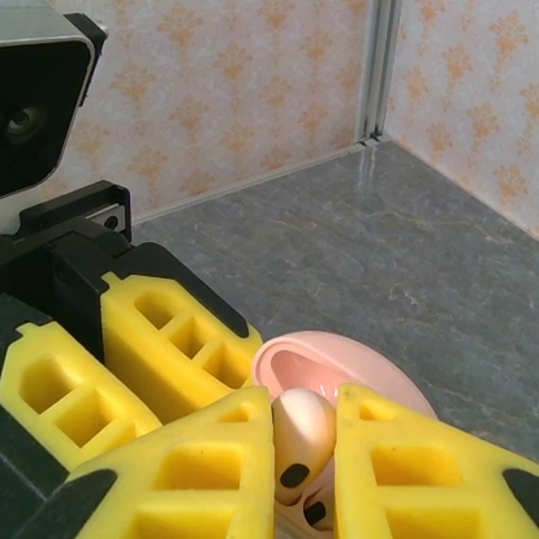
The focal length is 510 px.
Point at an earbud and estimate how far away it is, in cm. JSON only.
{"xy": [304, 414], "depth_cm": 8.6}
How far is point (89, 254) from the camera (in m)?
0.136
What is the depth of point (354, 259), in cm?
63.7
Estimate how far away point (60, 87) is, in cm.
10.2
